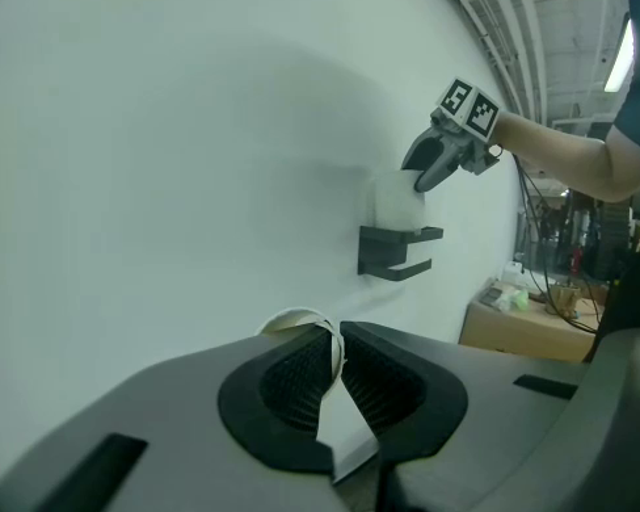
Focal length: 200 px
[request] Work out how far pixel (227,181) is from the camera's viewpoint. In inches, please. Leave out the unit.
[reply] 8.5
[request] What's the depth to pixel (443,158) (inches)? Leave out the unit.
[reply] 10.3
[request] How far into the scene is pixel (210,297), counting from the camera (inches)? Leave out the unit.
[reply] 9.1
